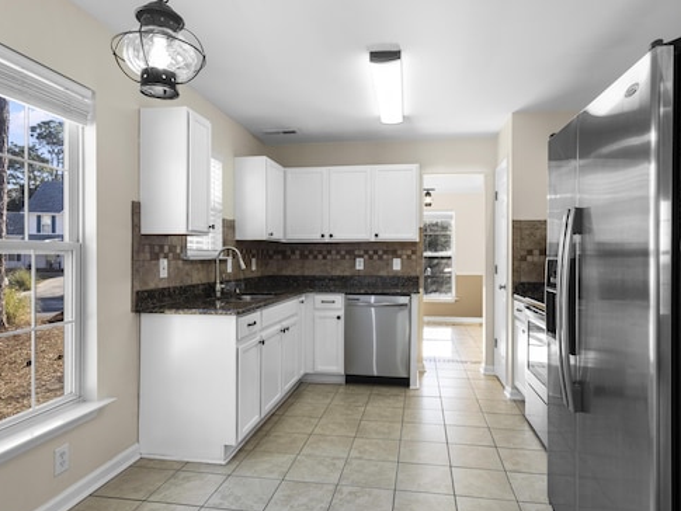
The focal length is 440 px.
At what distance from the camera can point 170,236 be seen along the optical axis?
10.2ft

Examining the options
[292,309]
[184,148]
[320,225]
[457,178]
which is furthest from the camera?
[457,178]

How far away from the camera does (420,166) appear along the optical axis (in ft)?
15.6

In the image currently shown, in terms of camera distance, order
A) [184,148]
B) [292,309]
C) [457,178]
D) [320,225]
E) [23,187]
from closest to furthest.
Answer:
[23,187] → [184,148] → [292,309] → [320,225] → [457,178]

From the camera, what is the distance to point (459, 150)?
4.76m

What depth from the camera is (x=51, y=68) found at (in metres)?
2.14

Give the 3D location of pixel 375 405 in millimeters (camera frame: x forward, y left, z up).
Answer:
(3680, -303, -1278)

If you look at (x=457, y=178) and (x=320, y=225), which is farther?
(x=457, y=178)

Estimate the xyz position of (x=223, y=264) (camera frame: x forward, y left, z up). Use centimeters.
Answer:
(405, 107, -9)

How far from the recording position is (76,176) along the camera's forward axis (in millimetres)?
2378

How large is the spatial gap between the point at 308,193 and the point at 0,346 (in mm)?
3134

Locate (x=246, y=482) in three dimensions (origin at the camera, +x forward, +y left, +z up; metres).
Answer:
(2.41, 0.52, -1.26)

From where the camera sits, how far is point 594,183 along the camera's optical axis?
4.89 ft

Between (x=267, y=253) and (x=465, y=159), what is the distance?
2.45 meters

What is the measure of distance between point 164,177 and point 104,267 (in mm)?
668

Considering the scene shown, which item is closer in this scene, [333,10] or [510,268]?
[333,10]

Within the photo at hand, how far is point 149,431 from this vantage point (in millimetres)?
2731

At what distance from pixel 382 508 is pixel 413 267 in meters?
2.97

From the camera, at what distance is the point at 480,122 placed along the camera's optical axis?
4203mm

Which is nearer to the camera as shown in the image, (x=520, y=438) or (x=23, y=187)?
(x=23, y=187)

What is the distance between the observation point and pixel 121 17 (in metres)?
2.42

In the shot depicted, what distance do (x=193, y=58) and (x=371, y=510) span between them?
2.12m

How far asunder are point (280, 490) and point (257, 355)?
36.8 inches
